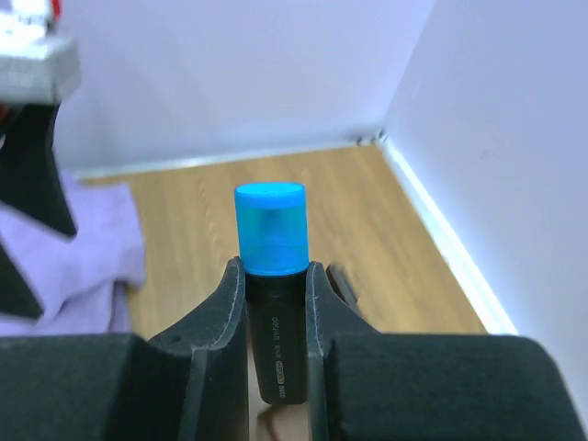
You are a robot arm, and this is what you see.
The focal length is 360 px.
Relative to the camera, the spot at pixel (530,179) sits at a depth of 43 cm.
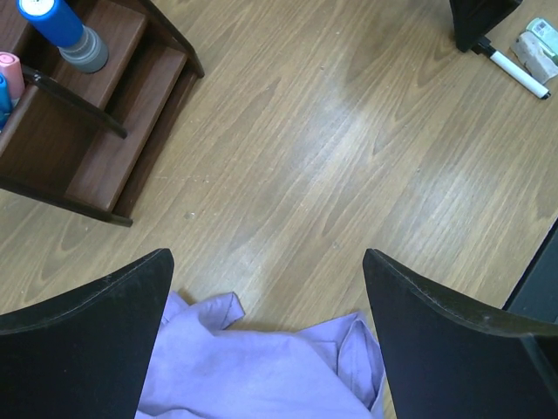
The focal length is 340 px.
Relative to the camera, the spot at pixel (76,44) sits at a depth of 26 cm.
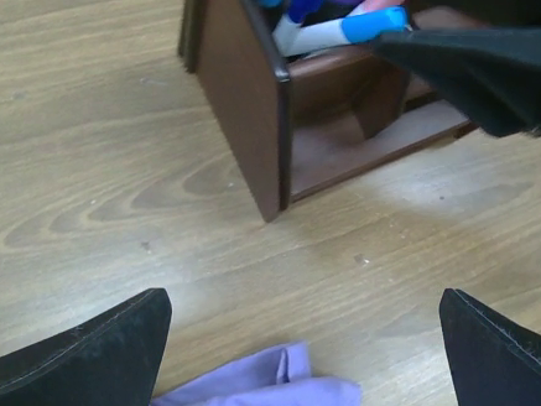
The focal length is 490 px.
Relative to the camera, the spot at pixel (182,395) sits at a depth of 31 cm.
